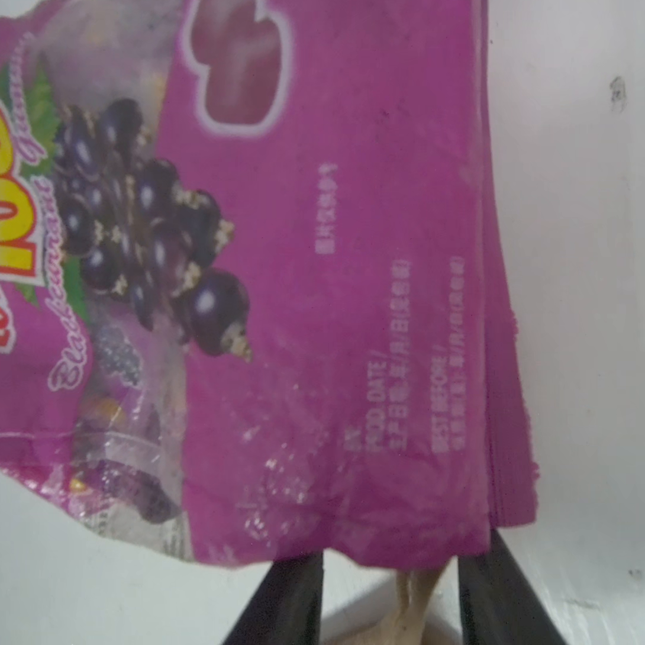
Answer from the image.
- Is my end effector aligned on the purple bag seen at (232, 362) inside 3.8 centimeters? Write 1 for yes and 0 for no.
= 0
